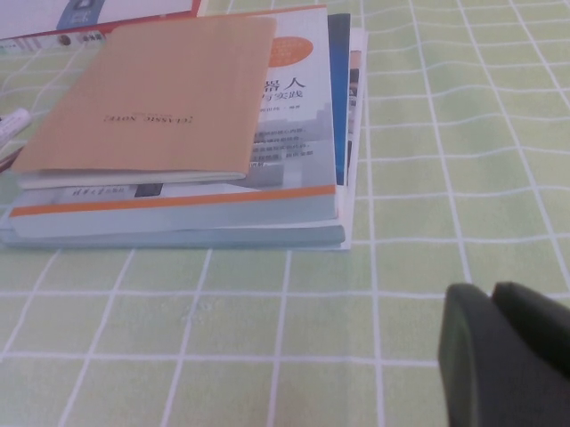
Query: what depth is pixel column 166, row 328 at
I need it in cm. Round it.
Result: 29 centimeters
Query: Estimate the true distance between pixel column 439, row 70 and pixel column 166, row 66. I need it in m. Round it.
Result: 0.22 meters
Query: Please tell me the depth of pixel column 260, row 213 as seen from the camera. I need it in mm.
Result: 308 millimeters
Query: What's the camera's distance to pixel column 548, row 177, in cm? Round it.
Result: 33 centimeters
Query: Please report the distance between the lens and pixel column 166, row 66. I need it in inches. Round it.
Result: 17 inches
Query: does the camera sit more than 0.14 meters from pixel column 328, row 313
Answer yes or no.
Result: Yes
